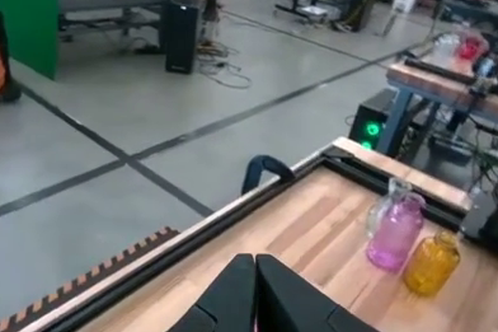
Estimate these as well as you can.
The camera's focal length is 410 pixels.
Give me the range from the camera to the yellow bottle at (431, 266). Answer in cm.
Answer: 61.9 centimetres
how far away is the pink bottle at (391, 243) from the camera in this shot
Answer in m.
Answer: 0.661 metres
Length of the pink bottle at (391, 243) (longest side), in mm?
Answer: 130 millimetres
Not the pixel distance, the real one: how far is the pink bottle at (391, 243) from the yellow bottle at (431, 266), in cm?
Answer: 6.7 centimetres
